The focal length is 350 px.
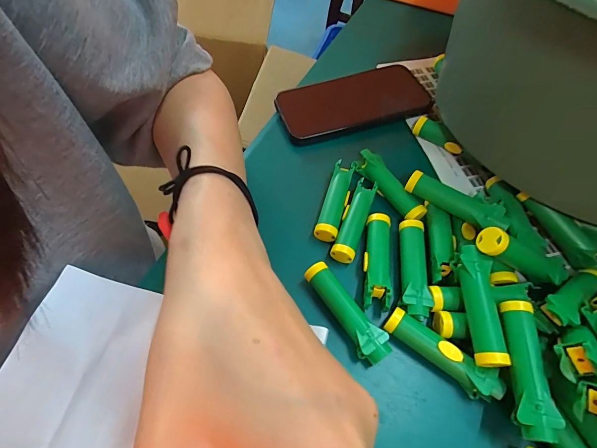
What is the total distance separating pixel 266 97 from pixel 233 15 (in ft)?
0.887

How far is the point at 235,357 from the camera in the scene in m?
0.108

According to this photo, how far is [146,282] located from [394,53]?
40.9 centimetres

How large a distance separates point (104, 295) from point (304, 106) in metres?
0.276

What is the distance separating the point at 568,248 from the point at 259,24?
795 mm

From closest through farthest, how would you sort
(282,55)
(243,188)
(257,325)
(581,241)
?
(257,325) < (243,188) < (581,241) < (282,55)

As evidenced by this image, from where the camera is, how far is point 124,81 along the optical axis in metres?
0.217

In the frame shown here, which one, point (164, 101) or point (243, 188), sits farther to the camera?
point (164, 101)

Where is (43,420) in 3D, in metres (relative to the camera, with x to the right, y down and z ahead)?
(-0.170, 0.131, 0.221)

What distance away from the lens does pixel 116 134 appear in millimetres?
258

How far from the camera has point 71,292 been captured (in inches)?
10.51

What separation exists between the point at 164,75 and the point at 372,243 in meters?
0.201

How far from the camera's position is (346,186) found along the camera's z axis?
0.329 metres

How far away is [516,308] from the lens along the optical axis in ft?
0.803

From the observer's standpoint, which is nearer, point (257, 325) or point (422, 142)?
point (257, 325)

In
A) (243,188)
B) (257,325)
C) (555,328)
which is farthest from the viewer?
(555,328)

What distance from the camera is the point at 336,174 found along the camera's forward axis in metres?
0.327

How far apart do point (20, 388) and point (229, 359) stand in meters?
0.222

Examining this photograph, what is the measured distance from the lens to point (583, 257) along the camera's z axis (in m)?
0.291

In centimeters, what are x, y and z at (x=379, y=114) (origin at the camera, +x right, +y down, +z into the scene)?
(8.7, -11.9, 38.7)

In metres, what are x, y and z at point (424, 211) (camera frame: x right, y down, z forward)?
(0.106, -0.010, 0.309)

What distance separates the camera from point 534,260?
0.881 feet
